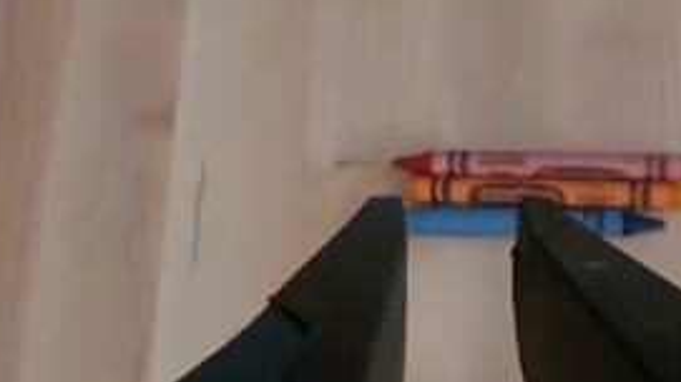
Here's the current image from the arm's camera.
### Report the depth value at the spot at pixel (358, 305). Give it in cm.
The spot at pixel (358, 305) lies at roughly 7.5 centimeters from the camera.

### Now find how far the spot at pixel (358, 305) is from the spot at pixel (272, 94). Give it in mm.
The Euclidean distance from the spot at pixel (272, 94) to the spot at pixel (358, 305) measures 209 millimeters.

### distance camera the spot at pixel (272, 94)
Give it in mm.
Seen from the camera, the spot at pixel (272, 94) lies at a depth of 278 millimeters.

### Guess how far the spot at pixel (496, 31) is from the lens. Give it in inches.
In camera coordinates, the spot at pixel (496, 31) has a depth of 10.6 inches.

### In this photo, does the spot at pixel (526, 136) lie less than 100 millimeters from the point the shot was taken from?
no

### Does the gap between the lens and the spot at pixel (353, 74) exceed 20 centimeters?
yes

